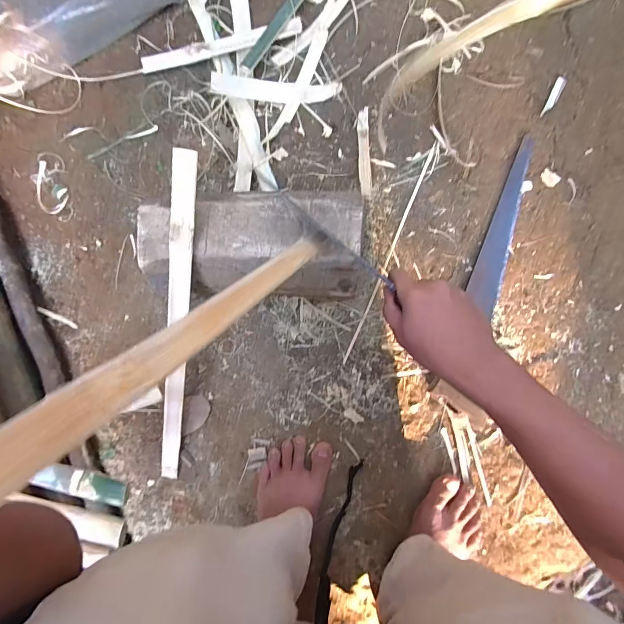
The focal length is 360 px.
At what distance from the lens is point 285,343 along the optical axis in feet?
1.841

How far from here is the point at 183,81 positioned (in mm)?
583

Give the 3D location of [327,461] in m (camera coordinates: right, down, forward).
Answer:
(0.023, 0.226, 0.532)

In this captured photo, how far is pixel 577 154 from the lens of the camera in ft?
1.714

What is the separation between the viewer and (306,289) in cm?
50.0

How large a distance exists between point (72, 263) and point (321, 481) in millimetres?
532

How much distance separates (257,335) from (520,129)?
1.650ft

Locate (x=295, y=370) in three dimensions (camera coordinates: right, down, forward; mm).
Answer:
(-25, 92, 559)

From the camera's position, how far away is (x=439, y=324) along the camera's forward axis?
33.0cm

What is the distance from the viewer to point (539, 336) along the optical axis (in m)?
0.534

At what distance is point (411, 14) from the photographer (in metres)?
0.551

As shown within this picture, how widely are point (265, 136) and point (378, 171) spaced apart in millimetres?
180

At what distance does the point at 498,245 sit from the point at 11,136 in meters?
0.801

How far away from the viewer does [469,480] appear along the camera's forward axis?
1.702 ft

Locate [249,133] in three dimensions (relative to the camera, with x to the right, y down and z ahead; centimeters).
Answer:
(-9.7, -27.5, 57.2)

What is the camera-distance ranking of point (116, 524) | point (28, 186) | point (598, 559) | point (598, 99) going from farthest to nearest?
point (28, 186) > point (598, 99) > point (116, 524) > point (598, 559)

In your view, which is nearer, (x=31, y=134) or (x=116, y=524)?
(x=116, y=524)

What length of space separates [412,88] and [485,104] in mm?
112

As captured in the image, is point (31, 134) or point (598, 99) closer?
point (598, 99)

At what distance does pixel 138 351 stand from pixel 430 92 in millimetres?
569

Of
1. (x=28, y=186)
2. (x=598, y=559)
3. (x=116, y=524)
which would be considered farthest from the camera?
(x=28, y=186)

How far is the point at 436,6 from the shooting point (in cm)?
54.6

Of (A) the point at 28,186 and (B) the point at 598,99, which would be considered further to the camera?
(A) the point at 28,186
